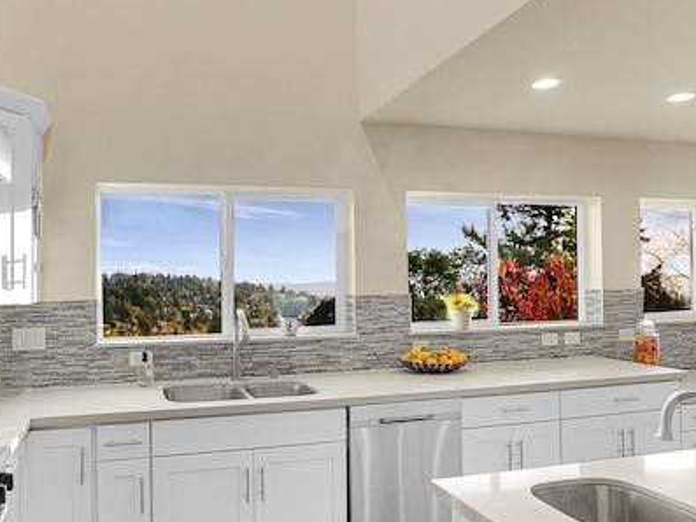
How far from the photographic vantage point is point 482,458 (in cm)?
296

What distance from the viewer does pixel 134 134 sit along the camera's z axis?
124 inches

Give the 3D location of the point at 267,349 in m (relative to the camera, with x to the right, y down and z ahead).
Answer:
(-0.45, 0.49, 3.30)

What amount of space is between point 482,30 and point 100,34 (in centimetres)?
199

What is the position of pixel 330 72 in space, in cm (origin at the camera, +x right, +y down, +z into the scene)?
(-11, -108, 352)

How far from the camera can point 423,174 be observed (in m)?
3.70

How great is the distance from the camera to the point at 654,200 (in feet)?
14.4

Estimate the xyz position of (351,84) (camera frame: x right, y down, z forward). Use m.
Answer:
(0.01, -1.02, 3.56)

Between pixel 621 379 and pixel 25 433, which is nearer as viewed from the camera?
pixel 25 433

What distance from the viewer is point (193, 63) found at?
328 centimetres

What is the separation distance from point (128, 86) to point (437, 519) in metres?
2.67

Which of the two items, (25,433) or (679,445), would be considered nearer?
(25,433)

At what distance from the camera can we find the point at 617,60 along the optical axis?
2.60 meters

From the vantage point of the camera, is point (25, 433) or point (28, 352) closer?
point (25, 433)

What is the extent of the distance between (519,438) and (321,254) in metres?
1.47

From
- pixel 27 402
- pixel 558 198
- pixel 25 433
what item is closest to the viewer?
pixel 25 433

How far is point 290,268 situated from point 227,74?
1.13 meters

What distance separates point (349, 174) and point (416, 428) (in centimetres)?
149

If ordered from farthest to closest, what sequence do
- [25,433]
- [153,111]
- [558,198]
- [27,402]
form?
[558,198]
[153,111]
[27,402]
[25,433]

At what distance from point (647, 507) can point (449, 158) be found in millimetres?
2557

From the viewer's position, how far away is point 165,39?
324 cm

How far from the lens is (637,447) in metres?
3.28

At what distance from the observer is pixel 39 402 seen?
8.50 feet
